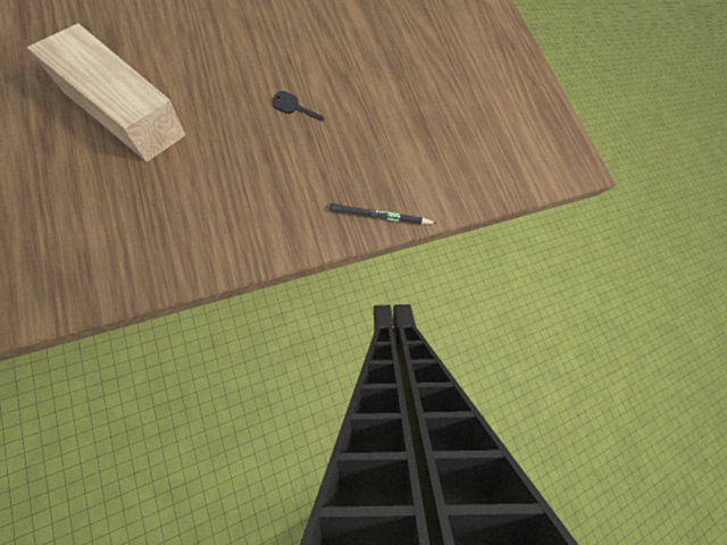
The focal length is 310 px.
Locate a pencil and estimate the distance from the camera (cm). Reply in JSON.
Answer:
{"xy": [378, 214], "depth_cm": 31.6}

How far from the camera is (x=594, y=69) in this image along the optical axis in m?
1.700

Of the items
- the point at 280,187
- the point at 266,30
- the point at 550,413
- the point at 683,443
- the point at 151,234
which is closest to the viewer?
the point at 151,234

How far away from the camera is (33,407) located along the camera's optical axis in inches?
30.43

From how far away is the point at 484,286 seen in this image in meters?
1.163

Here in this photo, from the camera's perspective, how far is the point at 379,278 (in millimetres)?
1076

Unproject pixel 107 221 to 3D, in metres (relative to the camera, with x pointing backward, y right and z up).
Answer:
(-0.264, -0.216, 0.043)

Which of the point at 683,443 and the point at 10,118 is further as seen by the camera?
the point at 683,443

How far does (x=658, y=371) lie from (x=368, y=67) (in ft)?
5.178

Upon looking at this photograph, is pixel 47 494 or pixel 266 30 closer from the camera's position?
pixel 266 30

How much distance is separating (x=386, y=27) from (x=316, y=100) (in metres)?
0.161

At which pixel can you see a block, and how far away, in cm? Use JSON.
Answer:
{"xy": [109, 91], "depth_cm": 25.0}

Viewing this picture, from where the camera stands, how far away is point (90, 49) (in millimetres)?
256

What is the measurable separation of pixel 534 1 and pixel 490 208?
7.083 feet

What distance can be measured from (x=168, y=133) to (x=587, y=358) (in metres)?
1.432

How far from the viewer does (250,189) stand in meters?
0.301

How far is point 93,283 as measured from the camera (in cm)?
24.9

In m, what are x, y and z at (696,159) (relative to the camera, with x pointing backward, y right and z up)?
(-1.685, 1.798, 0.609)

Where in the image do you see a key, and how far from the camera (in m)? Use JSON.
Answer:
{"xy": [292, 105], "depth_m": 0.335}

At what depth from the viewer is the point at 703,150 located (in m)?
1.723
